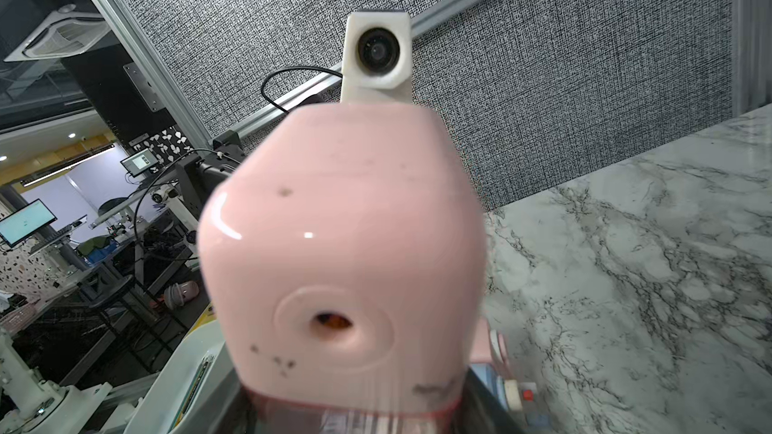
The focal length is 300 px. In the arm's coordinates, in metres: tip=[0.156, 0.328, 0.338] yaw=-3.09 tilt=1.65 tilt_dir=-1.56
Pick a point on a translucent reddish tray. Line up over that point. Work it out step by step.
Translucent reddish tray: at (351, 428)
Where the gripper would land: below the image
Offset right in the image ≈ 0.005 m
Offset up in the image ≈ -0.023 m (measured in the arm's xy plane; from this camera angle, the point appears above the landing spot)
Image right, in the arm's axes = (cos(yaw), sin(yaw)) = (cos(-3.09), sin(-3.09)) = (-0.999, -0.052)
Image up, in the arm's axes = (-sin(yaw), cos(yaw)) = (0.052, -0.999)
Move = offset right * image right + offset up * image up = 0.005 * (-0.999, -0.052) + (-0.023) * (0.052, -0.999) = (-0.006, 0.023) m
Goal = tip + move = (0.156, 0.328) + (-0.006, 0.023) = (0.150, 0.351) m
Distance to move = sqrt((-0.006)^2 + 0.023^2) = 0.024 m
Lined up already (within 0.02 m)? 0.024 >= 0.02, so no
